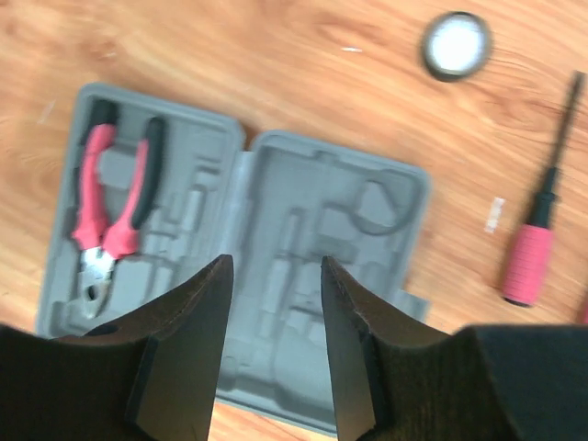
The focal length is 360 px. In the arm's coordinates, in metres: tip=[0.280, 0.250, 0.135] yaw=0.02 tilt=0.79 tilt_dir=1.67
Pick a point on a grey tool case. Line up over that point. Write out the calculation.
Grey tool case: pixel (288, 202)
Where the gripper would land: (293, 232)
Error right in the image ≈ -0.004 m
Error up in the image ≈ 0.021 m
Image right, in the arm's axes = (cos(yaw), sin(yaw)) = (cos(0.02), sin(0.02)) = (1.000, 0.020)
Image up, in the arm's axes = (-sin(yaw), cos(yaw)) = (-0.020, 1.000)
Move = error right · image right + error up · image up = -0.004 · (1.000, 0.020) + 0.021 · (-0.020, 1.000) = (-0.004, 0.021) m
Goal = tip + move = (0.280, 0.250) + (-0.004, 0.021) = (0.276, 0.271) m
Length of the move = √((-0.004)² + 0.021²) = 0.021 m
Lined up to begin with (within 0.02 m)? 0.021 ≥ 0.02, so no
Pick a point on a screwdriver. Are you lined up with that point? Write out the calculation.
Screwdriver: pixel (531, 250)
Where the gripper would land: (293, 232)
Error right in the image ≈ 0.162 m
Error up in the image ≈ -0.009 m
Image right, in the arm's axes = (cos(yaw), sin(yaw)) = (cos(0.02), sin(0.02)) = (1.000, 0.020)
Image up, in the arm's axes = (-sin(yaw), cos(yaw)) = (-0.020, 1.000)
Move = error right · image right + error up · image up = 0.162 · (1.000, 0.020) + (-0.009) · (-0.020, 1.000) = (0.162, -0.006) m
Goal = tip + move = (0.280, 0.250) + (0.162, -0.006) = (0.442, 0.244) m
Length of the move = √(0.162² + (-0.006)²) = 0.162 m
Lined up (within 0.02 m)? 0.162 ≥ 0.02, so no
